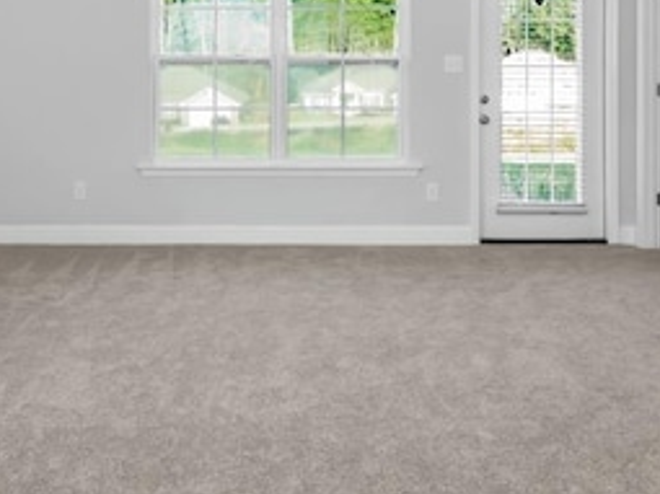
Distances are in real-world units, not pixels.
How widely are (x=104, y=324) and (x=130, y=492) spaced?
1.67 metres

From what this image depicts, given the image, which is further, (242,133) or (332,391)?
(242,133)

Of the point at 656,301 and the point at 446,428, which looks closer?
the point at 446,428

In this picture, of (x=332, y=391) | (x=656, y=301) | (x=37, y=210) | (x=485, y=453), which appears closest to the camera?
(x=485, y=453)

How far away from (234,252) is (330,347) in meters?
2.02

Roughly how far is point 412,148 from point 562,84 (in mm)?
1145

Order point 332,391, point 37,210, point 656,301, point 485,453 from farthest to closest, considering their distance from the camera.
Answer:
1. point 37,210
2. point 656,301
3. point 332,391
4. point 485,453

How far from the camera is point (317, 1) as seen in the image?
5781 millimetres

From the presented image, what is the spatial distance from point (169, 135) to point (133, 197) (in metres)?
0.50

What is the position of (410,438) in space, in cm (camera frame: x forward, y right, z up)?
(284, 24, -60)

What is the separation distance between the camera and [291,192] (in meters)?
5.90

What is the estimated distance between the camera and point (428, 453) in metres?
2.73

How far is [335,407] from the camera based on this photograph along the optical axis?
10.1ft

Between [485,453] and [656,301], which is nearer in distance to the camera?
[485,453]

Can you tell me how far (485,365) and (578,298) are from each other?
4.19 feet

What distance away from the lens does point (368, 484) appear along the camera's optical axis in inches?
99.2

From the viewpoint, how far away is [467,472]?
2.62 meters

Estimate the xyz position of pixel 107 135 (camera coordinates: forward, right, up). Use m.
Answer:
(5.68, -1.54, 0.77)

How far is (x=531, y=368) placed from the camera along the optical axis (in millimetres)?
3546

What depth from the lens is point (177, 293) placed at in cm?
455

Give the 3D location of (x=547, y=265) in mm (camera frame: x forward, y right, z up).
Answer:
(5416, 1318, -90)

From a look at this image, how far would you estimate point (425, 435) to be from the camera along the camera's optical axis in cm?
287

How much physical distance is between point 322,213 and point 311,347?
2.30 m
